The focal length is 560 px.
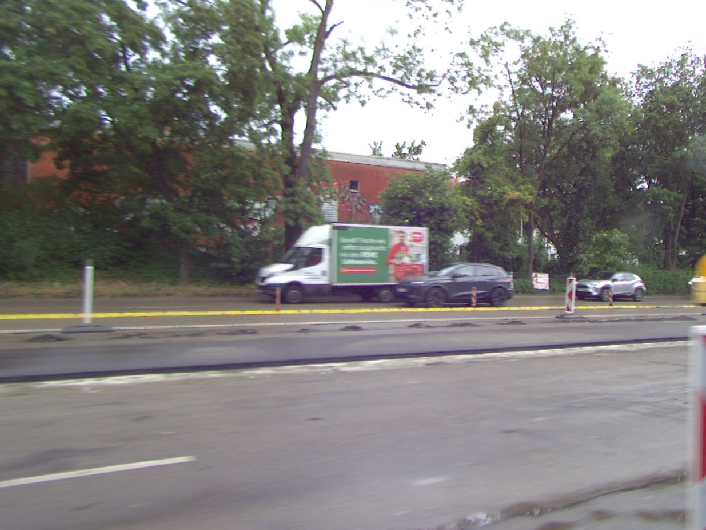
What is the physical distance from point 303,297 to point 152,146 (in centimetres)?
798

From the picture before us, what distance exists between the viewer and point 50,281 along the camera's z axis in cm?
2078

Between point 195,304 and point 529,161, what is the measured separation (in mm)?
26126

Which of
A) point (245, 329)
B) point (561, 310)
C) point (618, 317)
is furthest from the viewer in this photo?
point (561, 310)

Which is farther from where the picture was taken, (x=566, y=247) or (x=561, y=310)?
(x=566, y=247)

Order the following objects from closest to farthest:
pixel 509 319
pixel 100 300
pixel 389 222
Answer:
pixel 509 319
pixel 100 300
pixel 389 222

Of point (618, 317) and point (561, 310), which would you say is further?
point (561, 310)

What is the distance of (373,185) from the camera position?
34.3 m

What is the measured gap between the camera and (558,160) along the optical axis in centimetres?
3263

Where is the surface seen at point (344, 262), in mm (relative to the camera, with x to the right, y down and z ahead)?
(-271, -95, 21122)

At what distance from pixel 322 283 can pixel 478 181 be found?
1326 cm

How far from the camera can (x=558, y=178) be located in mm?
32460

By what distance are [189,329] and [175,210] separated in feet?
38.0

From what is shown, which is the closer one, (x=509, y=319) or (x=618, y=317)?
(x=509, y=319)

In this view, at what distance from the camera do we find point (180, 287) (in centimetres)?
2231

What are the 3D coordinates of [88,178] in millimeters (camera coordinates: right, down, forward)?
(-10191, -3209, 23378)

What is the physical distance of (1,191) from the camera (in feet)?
70.6

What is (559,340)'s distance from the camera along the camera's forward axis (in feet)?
37.8

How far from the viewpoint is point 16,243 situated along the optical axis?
2034cm

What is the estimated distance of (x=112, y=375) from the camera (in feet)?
25.2

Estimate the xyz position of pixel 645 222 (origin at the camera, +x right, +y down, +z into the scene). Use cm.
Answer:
(1908, -269, 3496)

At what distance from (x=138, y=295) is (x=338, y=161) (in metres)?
16.0

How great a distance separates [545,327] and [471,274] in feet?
24.7
